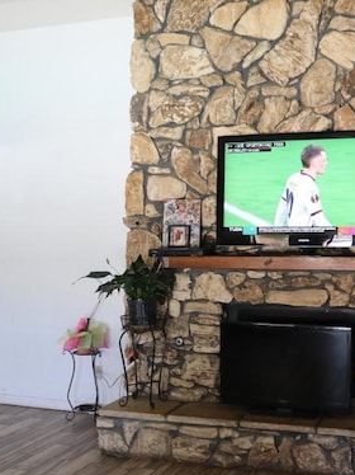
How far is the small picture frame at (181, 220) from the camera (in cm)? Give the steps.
Endpoints: (181, 198), (181, 247)
True size ≈ 33.4 cm
Apparent size = 247 - 198 = 49 px
Focal length ≈ 610 px
Distance from the camera = focal length * true size / apparent size = 610 * 33.4 / 49 = 415.8 cm
